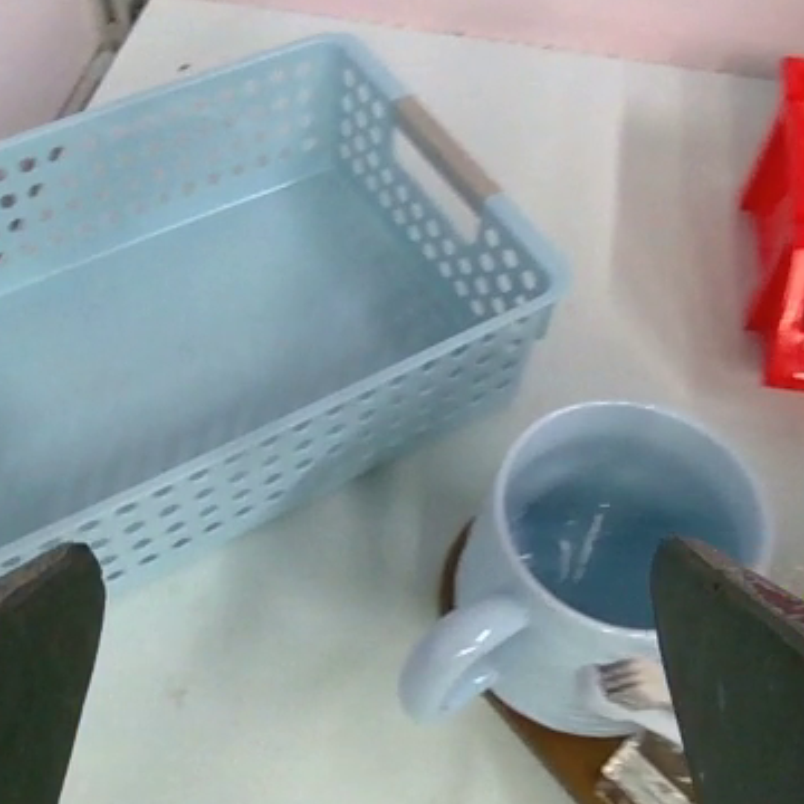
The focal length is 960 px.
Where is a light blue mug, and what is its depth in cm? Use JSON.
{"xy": [617, 481], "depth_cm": 36.7}
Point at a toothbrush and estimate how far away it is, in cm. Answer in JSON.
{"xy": [637, 688], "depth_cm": 30.1}
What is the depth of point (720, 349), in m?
0.500
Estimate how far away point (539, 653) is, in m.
0.318
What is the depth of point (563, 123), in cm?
59.7
